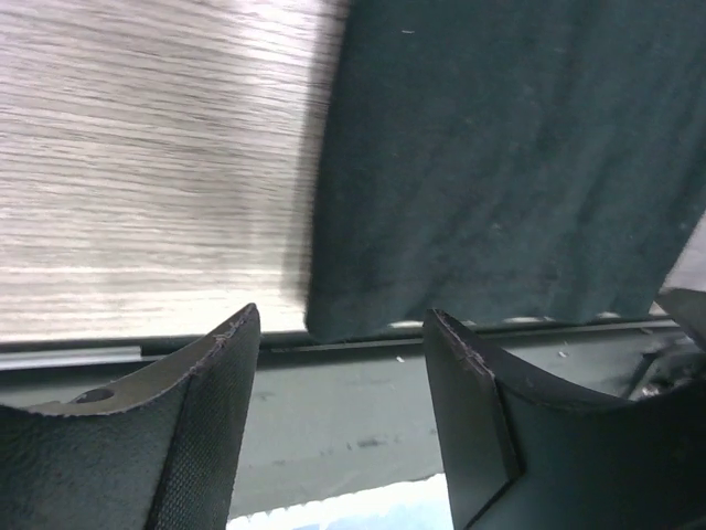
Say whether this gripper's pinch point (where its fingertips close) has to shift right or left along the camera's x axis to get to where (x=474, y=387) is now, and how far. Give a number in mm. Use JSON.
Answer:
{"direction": "right", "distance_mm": 29}

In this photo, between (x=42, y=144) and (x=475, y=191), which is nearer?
(x=42, y=144)

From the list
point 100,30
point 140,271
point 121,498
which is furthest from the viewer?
point 140,271

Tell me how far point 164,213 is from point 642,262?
0.845 ft

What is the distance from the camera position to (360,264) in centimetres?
18.1

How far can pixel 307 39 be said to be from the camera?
0.13 metres

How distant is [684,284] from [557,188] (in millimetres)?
169

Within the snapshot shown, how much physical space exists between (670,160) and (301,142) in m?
0.20

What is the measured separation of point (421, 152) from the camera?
0.17 metres

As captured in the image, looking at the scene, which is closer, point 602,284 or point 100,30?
point 100,30

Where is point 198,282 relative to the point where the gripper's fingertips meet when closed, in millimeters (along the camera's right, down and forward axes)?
(-55, -13, 13)

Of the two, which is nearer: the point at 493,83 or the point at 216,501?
the point at 216,501

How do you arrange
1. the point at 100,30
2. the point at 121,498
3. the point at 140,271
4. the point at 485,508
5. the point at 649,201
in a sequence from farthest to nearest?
the point at 649,201, the point at 140,271, the point at 100,30, the point at 485,508, the point at 121,498

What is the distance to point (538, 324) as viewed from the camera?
0.842 ft

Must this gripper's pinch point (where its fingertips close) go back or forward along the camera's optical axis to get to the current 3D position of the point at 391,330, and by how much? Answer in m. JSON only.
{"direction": "forward", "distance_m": 0.063}

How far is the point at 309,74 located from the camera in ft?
0.46

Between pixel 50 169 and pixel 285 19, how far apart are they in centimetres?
8.3

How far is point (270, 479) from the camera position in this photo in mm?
232

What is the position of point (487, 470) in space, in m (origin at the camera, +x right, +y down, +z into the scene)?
(0.027, 0.041, 0.086)

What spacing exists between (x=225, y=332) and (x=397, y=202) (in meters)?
0.09

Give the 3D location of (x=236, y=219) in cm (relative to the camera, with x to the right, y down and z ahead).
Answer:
(-4.2, -1.7, 15.5)

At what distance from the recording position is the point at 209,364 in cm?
9.7

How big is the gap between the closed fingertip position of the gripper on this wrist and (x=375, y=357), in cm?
7.2

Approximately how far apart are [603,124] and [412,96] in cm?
9.8

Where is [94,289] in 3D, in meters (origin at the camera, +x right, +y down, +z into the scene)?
(-0.090, 0.008, 0.149)

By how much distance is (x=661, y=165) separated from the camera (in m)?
0.22

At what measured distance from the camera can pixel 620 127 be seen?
195mm
